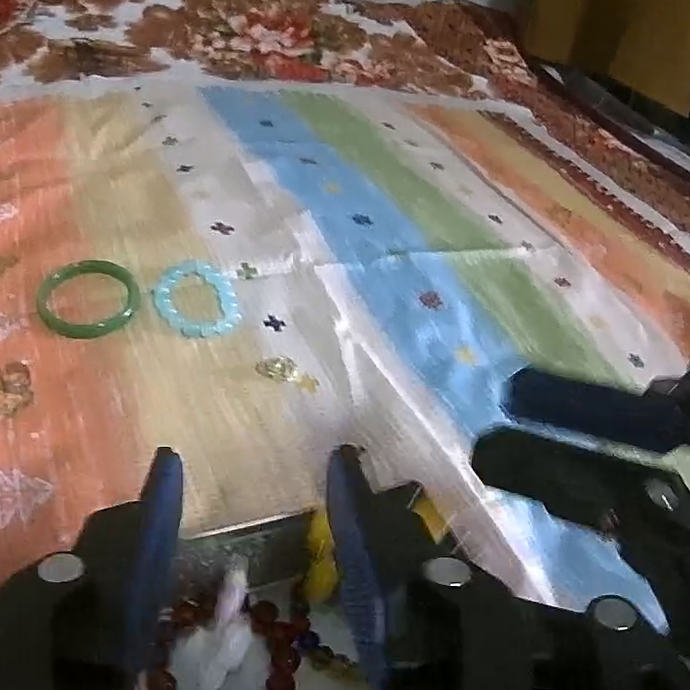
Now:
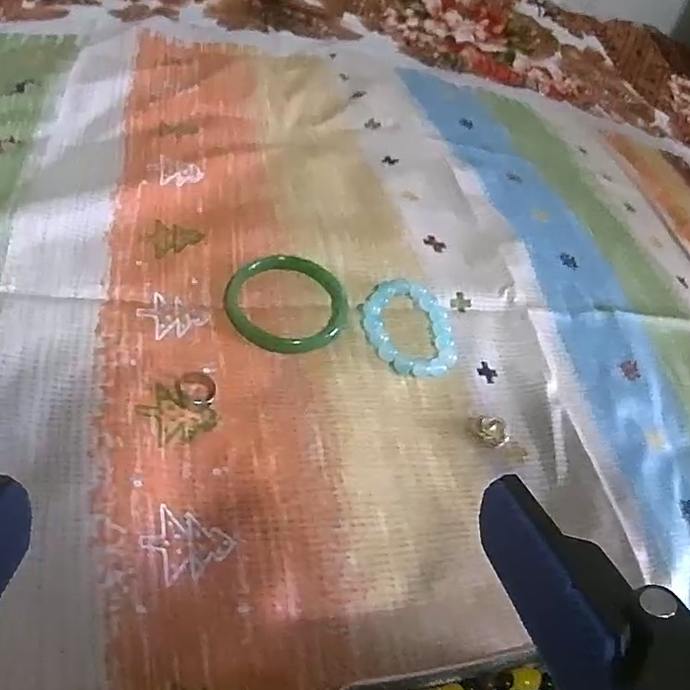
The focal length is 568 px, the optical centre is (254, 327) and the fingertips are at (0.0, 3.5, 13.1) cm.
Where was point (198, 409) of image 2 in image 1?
[18, 391]
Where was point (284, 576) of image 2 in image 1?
[95, 507]
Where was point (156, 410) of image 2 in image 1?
out of view
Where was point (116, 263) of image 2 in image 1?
out of view
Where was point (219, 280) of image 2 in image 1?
[32, 291]
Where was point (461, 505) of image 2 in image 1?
[254, 433]
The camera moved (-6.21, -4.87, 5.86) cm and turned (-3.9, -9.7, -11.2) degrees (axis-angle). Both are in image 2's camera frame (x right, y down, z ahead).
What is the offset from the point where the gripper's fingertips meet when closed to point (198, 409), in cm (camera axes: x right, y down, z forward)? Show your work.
Same point in image 1: (18, 391)
Lens distortion: noticeable, but triangulation still works here
Without the rotation = (18, 391) rotated by (3.9, 9.7, 11.2) degrees = (121, 315)
Shift in y = 315 - 409 = -94 px
Pixels from centre = 315 - 327 = -12 px
Depth = (focal length * move down - pixels from centre * move ahead) / shift = (568 * (-4.87) - (-12) * 5.86) / (-94) = (-2766.16 - (-70.32)) / (-94) = -2695.84 / (-94) = 28.7 cm
Right of the camera = (x - centre x) * depth / focal length = (198 - 254) * 28.7 / 568 = -2.8 cm
Down from the camera = (y - centre y) * depth / focal length = (409 - 327) * 28.7 / 568 = 4.1 cm
From the fingertips = (right, down, depth) - fingertips = (-2.8, 4.1, 28.7) - (0.0, 3.5, 13.1) = (-2.8, 0.6, 15.6) cm
Between the fingers? no
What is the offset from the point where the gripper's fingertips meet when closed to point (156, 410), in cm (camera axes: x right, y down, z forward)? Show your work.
Same point in image 1: out of view, so can't triangulate
Depth ~ 27.9 cm
Right of the camera ~ -4.9 cm
Down from the camera ~ 4.2 cm
From the fingertips = (right, down, depth) - fingertips = (-4.9, 4.2, 27.9) - (0.0, 3.5, 13.1) = (-4.9, 0.7, 14.8) cm
Between the fingers? no
